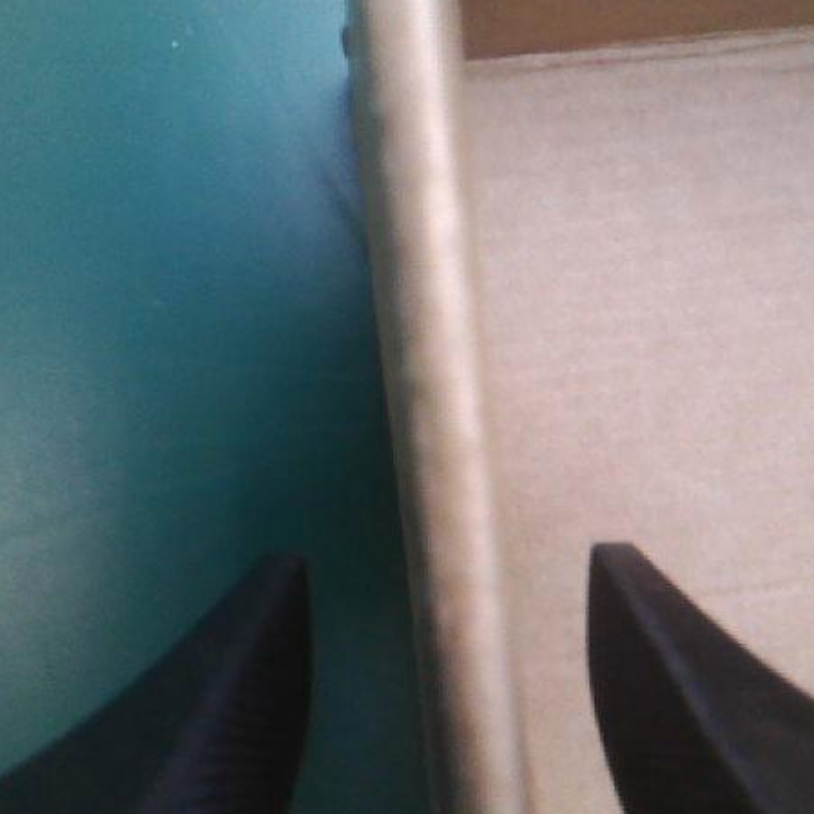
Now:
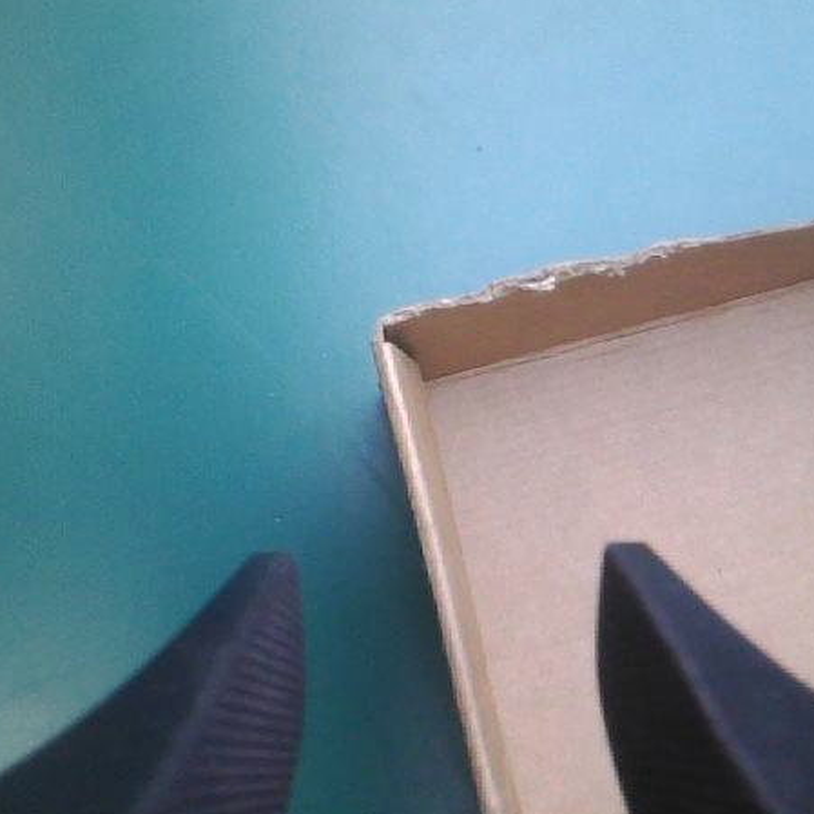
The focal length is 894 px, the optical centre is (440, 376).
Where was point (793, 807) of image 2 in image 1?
on the gripper
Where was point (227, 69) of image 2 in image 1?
out of view
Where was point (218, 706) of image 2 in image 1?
on the gripper
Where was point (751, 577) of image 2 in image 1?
out of view
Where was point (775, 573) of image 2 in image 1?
out of view
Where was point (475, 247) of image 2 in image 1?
out of view
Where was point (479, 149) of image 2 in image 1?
out of view
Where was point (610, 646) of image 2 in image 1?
on the gripper
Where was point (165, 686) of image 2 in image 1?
on the gripper
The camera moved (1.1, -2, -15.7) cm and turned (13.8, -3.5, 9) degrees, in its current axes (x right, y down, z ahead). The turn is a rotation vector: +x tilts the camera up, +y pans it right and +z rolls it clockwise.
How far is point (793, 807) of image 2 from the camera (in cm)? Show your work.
Match in image 1: it moves with the camera, so can't triangulate
Depth by eye ≈ 6.2 cm
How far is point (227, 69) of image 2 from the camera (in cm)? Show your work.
Match in image 1: out of view, so can't triangulate
Depth by eye ≈ 33.8 cm
